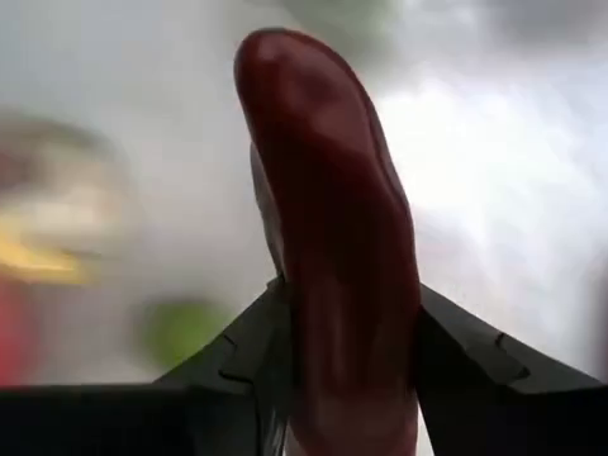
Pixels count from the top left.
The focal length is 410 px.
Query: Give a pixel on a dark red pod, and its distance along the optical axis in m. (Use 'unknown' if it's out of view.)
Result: (329, 217), 0.08 meters
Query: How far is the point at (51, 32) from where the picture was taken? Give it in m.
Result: 0.24 meters
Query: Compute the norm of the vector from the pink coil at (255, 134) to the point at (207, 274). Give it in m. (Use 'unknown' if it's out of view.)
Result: unknown
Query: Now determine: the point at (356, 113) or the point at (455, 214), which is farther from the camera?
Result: The point at (455, 214)
